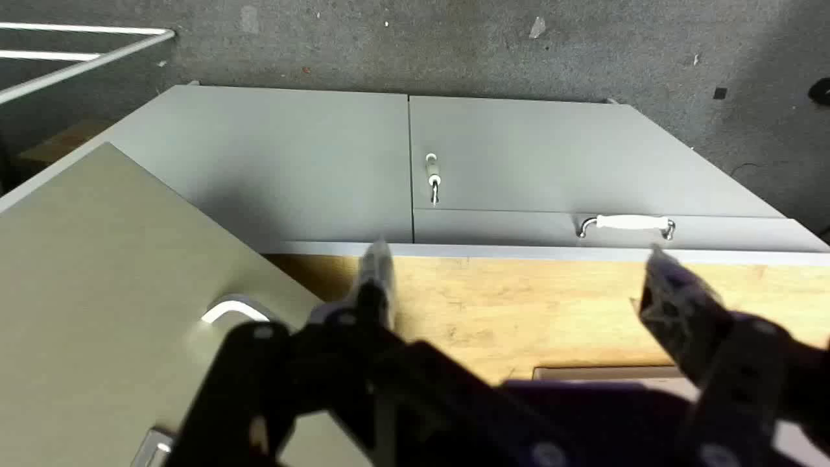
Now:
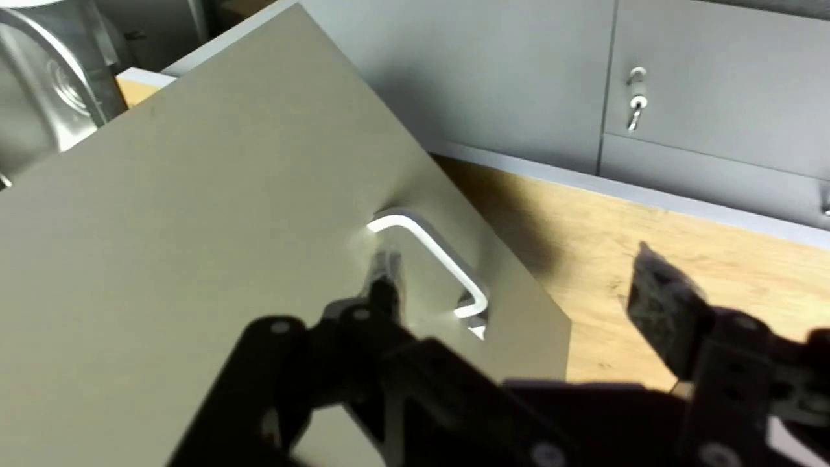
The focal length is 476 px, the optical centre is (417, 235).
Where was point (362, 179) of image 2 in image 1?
[191, 280]
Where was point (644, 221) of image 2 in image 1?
[455, 271]
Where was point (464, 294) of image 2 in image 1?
hidden
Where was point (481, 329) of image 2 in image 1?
hidden
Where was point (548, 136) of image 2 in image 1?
[368, 220]
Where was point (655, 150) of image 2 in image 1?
[455, 214]
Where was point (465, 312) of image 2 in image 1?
hidden
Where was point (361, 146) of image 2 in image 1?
[186, 252]
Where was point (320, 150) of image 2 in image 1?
[145, 262]
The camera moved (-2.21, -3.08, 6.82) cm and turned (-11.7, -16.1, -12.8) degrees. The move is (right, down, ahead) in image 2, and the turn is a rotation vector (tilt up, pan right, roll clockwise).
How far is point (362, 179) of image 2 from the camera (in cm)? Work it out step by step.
In image 1: (191, 280)
Lens distortion: small
Without the rotation = (191, 280) rotated by (11.7, 16.1, 12.8) degrees = (344, 150)
Parallax in y = 150 − 179 = -29 px
Pixels from centre = 150 − 235 = -85 px
Depth = (focal length × move down − pixels from centre × move ahead) ÷ parallax = (476 × (-3.08) − (-85) × 6.82) ÷ (-29) = (-1466.08 − (-579.7)) ÷ (-29) = -886.38 ÷ (-29) = 30.6 cm
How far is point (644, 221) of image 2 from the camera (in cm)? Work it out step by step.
In image 1: (455, 271)
Lens distortion: small
Without the rotation = (455, 271) rotated by (11.7, 16.1, 12.8) degrees = (598, 197)
Parallax in x = 598 − 644 = -46 px
Pixels from centre = 598 − 417 = 181 px
Depth = (focal length × move right − pixels from centre × move ahead) ÷ parallax = (476 × (-2.21) − 181 × 6.82) ÷ (-46) = (-1051.96 − 1234.42) ÷ (-46) = -2286.38 ÷ (-46) = 49.7 cm
